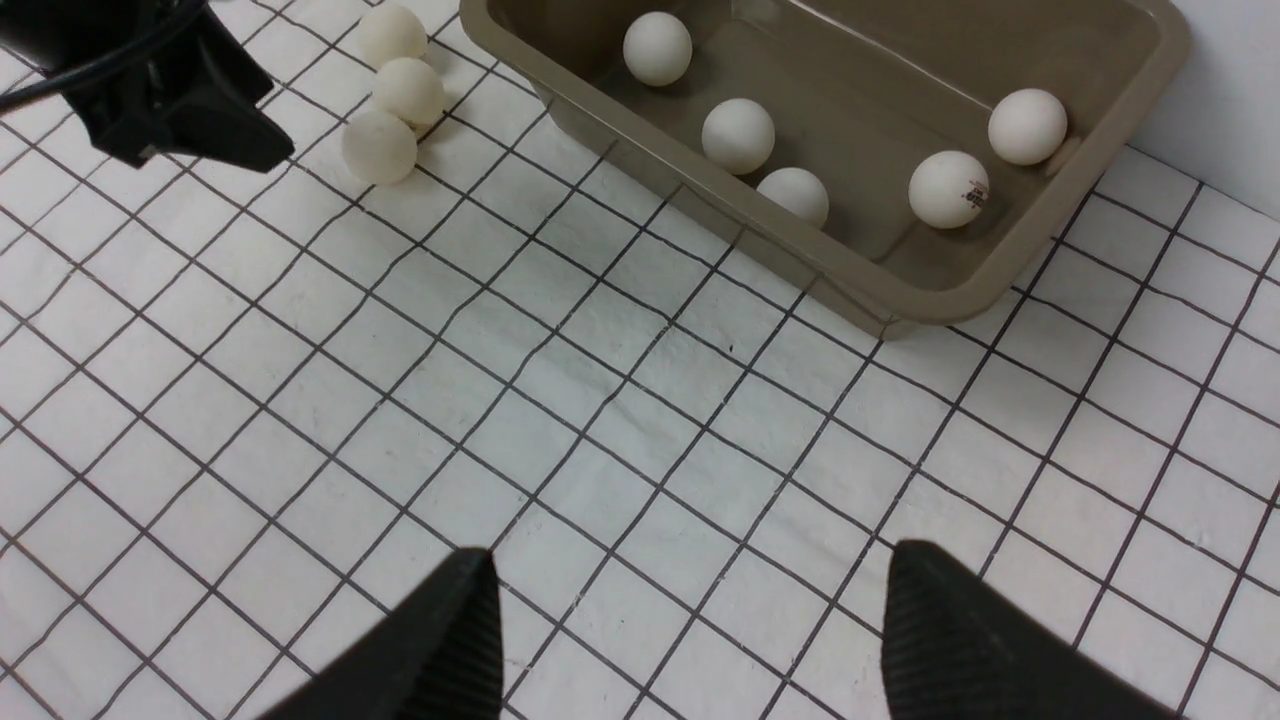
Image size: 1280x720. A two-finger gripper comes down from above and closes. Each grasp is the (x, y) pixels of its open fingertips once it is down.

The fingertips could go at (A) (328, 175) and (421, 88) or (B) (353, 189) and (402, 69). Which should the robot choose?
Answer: B

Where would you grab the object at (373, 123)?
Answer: [[335, 169], [453, 86]]

